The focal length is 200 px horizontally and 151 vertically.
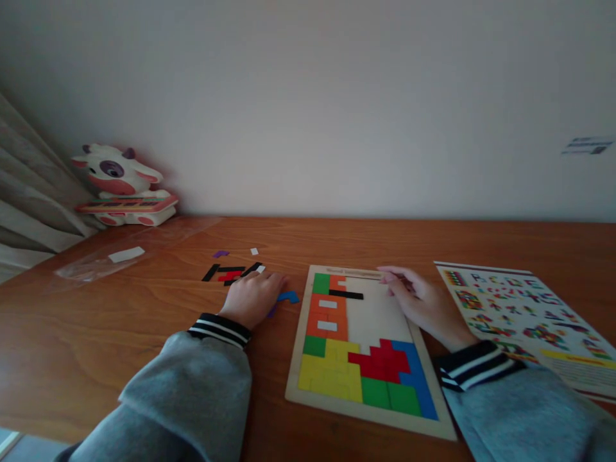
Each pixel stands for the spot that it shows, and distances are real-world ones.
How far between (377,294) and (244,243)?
13.34 inches

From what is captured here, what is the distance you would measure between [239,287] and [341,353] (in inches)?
7.32

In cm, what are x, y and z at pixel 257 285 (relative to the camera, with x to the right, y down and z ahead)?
(-8.1, 11.2, 30.2)

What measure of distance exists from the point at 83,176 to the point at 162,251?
453 millimetres

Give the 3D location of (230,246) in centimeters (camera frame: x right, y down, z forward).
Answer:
(-20.4, 5.5, 49.9)

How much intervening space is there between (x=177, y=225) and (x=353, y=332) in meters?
0.621

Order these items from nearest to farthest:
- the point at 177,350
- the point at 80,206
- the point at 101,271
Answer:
the point at 177,350 → the point at 101,271 → the point at 80,206

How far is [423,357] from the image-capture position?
0.941ft

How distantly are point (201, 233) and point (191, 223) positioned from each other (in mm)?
94

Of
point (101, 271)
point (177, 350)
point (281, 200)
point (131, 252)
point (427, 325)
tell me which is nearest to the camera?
point (177, 350)

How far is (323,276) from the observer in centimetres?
40.8

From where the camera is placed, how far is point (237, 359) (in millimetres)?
234

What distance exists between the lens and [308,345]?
0.948 feet

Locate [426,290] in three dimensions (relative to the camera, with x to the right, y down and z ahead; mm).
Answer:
(169, 114, 313)

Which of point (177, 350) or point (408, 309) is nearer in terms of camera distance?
point (177, 350)

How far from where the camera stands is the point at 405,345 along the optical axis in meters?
0.301

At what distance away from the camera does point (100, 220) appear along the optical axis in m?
0.559

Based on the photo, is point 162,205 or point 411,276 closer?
point 411,276

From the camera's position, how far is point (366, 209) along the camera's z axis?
3.640ft

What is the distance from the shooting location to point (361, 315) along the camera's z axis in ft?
1.108

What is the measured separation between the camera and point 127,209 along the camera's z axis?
531mm

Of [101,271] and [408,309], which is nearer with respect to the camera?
[408,309]

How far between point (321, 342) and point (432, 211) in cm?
119.0
